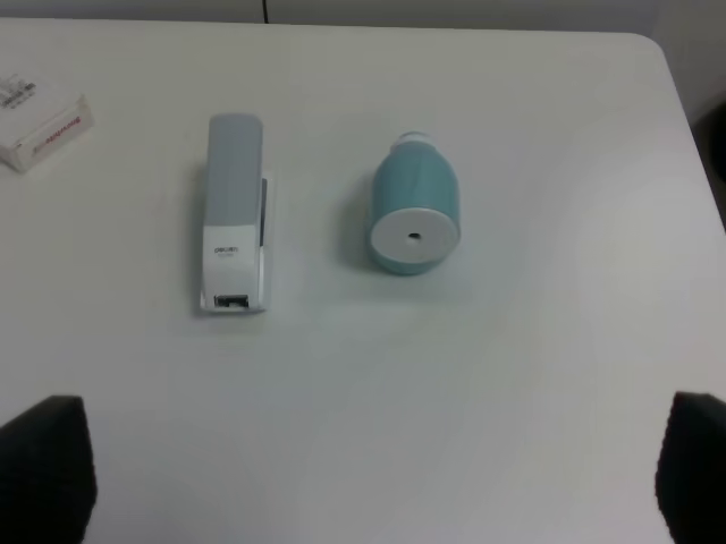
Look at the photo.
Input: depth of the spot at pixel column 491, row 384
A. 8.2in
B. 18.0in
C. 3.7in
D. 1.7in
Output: B
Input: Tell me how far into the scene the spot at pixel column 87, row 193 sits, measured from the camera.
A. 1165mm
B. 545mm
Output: B
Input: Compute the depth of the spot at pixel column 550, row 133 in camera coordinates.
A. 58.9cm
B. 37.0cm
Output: A
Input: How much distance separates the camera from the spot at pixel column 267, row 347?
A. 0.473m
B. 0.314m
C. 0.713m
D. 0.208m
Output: A
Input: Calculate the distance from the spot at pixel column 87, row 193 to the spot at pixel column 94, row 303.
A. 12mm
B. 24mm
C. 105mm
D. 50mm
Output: C
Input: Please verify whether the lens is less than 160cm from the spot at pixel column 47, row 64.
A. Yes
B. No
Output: A
